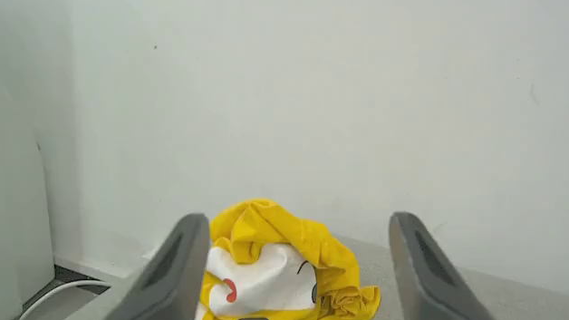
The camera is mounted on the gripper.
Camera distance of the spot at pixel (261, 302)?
35.0 cm
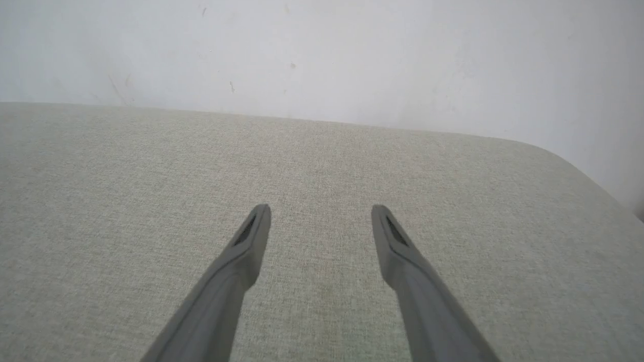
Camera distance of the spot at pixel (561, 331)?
13.9 cm
